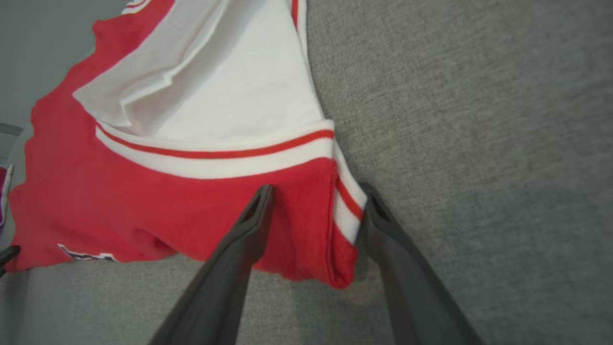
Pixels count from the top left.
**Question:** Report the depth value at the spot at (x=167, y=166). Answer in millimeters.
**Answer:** Its depth is about 142 mm.

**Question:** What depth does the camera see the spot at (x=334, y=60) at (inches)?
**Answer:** 4.2 in from the camera.

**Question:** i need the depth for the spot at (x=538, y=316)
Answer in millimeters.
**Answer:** Around 67 mm.

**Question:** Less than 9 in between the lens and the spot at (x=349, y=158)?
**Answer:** Yes

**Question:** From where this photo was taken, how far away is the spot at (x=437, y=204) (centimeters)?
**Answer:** Its depth is about 8.2 cm.

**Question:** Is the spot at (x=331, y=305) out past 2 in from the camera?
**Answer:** Yes

